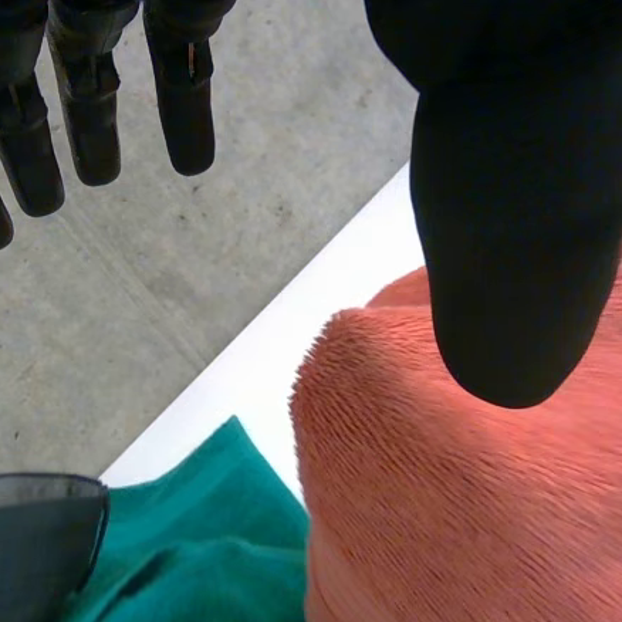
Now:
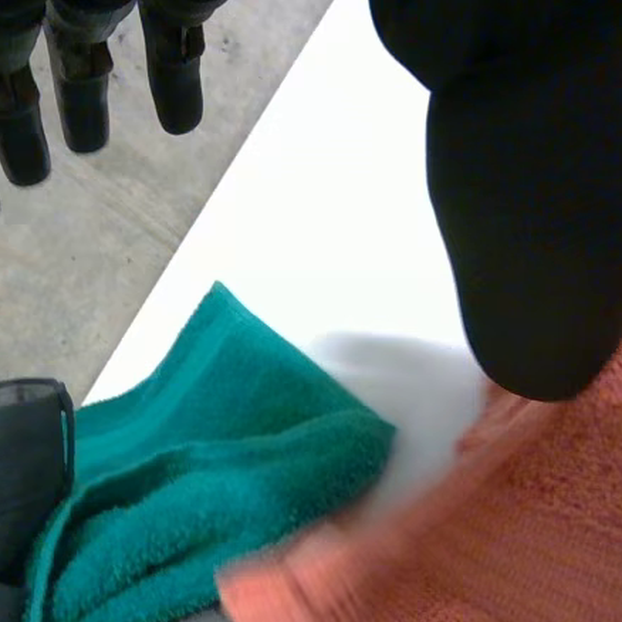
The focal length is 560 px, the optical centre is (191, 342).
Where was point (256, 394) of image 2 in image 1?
[253, 527]
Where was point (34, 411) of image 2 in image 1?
[82, 505]
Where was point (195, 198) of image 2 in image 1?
[227, 331]
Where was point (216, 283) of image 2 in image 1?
[232, 417]
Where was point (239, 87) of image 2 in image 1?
[283, 246]
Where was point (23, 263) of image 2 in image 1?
[66, 355]
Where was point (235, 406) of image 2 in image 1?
[232, 533]
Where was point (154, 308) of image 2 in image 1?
[170, 420]
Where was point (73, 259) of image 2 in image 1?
[109, 360]
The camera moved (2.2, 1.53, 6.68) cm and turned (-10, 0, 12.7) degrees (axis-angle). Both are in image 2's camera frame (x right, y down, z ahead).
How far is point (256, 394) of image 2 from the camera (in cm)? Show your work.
Match in image 1: (253, 527)
Lens distortion: small
Corrected for the turn = (253, 527) rotated by (10, 0, -12.7) degrees = (278, 407)
Parallax in x = 278 - 256 = 22 px
Pixels from centre = 278 - 191 = 87 px
Depth = (focal length × move right - pixels from centre × move ahead) / parallax = (560 × 2.2 - 87 × 6.68) / 22 = (1232 - 581.16) / 22 = 650.84 / 22 = 29.6 cm
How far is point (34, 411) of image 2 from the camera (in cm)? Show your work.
Match in image 1: (82, 505)
Lens distortion: small
Corrected for the turn = (82, 505) rotated by (10, 0, -12.7) degrees = (113, 423)
Parallax in x = 113 - 34 = 79 px
Pixels from centre = 113 - 191 = -78 px
Depth = (focal length × move right - pixels from centre × move ahead) / parallax = (560 × 2.2 - (-78) × 6.68) / 79 = (1232 - (-521.04)) / 79 = 1753.04 / 79 = 22.2 cm
